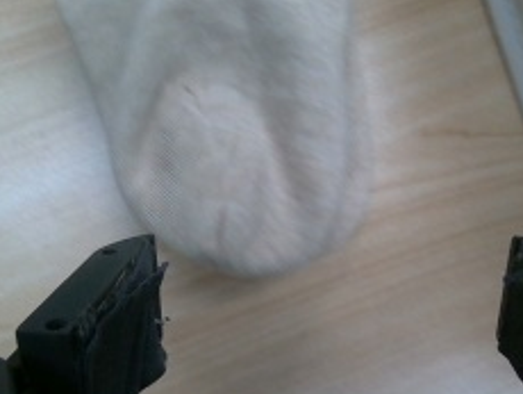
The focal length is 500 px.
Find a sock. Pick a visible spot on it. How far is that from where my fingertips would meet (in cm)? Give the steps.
Where the fingertips would meet: at (326, 268), depth ≈ 11.2 cm
Sock: at (219, 62), depth ≈ 15.9 cm
Forward = object depth - fingertip depth = 15.9 - 11.2 = 4.7 cm
Right of the fingertips ≈ -3.0 cm
Down from the fingertips ≈ -6.6 cm
Distance = sqrt(forward^2 + right^2 + down^2) = sqrt(4.7^2 + (-3.0)^2 + (-6.6)^2) = 8.6 cm
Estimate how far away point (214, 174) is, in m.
0.159
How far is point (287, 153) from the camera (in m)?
0.164
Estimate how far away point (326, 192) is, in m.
0.166
